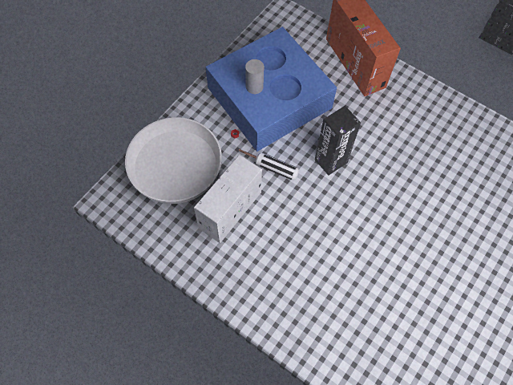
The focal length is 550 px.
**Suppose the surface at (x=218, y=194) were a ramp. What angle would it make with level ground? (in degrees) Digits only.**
0

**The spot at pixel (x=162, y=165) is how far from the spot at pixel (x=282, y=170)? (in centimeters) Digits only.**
19.1

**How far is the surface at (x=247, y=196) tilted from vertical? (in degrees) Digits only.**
0

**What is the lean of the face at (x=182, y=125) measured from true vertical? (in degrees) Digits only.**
19

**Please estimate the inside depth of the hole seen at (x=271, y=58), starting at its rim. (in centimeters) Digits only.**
1.1

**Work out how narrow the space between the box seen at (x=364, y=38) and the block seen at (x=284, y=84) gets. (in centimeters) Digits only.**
6.1

